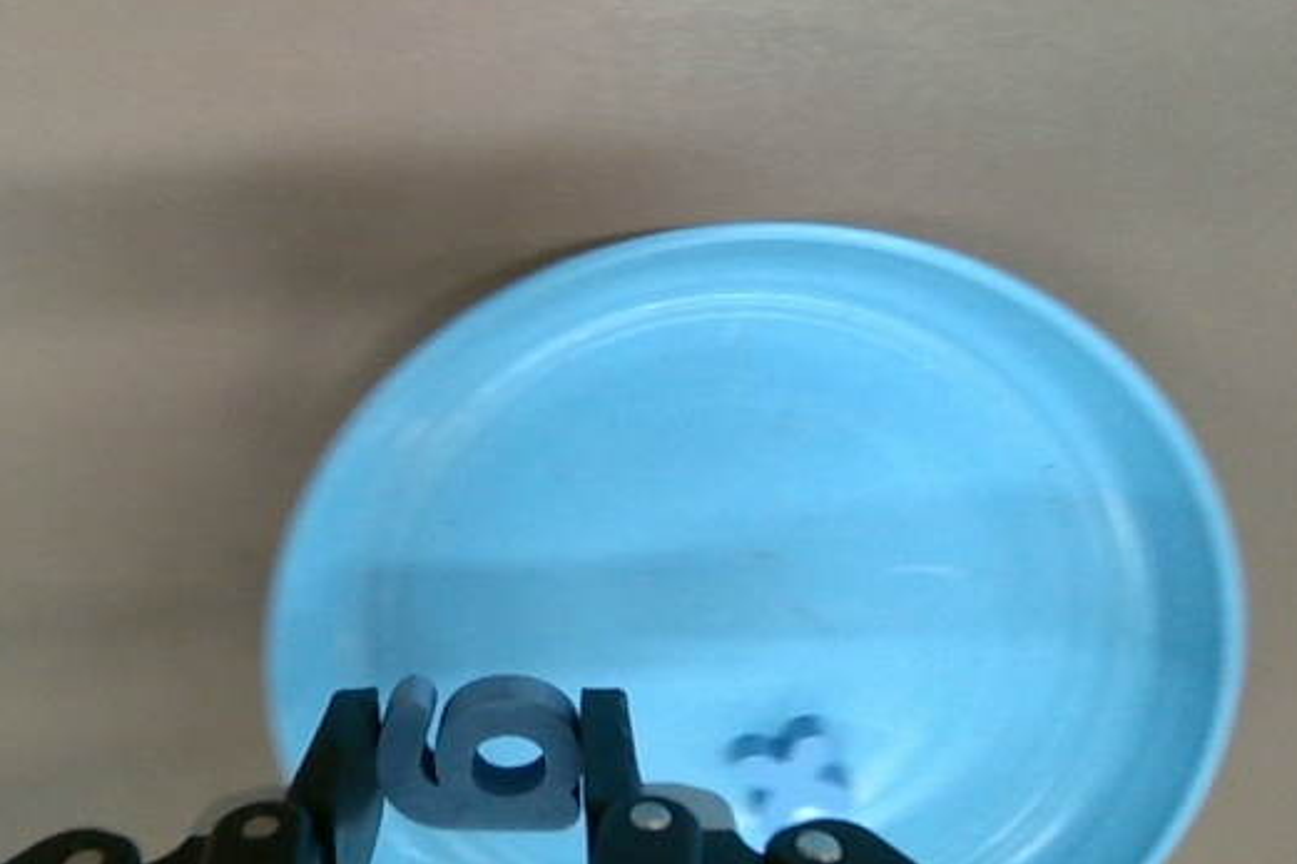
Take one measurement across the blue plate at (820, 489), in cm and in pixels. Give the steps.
Physical span: about 18.3 cm
Opposite edges: (339, 436), (1240, 663)
Apparent span = sqrt((1240 - 339)^2 + (663 - 436)^2) = 929 px
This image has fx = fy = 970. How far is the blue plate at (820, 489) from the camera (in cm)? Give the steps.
Distance = focal length * physical span / apparent span = 970 * 18.3 / 929 = 19.1 cm
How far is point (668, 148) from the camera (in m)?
0.19
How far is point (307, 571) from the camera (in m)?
0.20
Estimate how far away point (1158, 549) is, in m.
0.19
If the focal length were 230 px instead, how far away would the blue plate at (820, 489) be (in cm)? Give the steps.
Distance = focal length * physical span / apparent span = 230 * 18.3 / 929 = 4.5 cm
